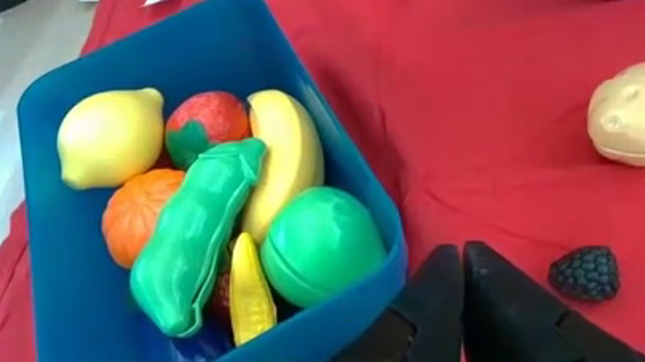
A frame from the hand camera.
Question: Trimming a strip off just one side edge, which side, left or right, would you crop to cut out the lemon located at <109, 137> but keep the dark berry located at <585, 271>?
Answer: Left.

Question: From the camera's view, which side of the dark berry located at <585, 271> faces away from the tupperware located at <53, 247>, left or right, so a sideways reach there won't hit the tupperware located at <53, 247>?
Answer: Right.

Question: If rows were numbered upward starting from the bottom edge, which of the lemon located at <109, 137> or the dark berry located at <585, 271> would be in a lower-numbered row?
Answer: The dark berry.

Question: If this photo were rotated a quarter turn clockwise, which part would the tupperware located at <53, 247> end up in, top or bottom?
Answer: Top.

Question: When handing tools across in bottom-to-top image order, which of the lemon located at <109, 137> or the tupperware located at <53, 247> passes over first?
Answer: The tupperware.

